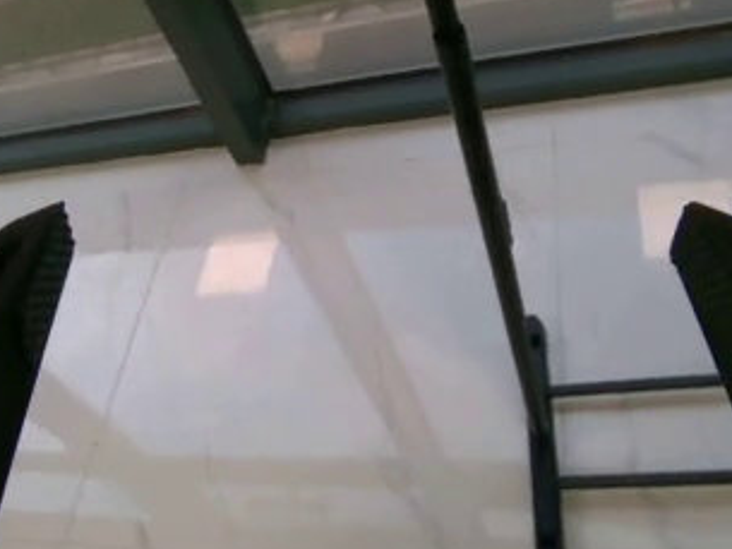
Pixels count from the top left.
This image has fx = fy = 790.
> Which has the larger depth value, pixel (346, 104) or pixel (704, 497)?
Farther: pixel (346, 104)
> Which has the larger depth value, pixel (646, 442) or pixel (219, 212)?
Farther: pixel (219, 212)
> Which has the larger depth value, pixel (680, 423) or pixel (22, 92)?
Farther: pixel (22, 92)
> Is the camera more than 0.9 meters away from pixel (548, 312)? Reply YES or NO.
YES
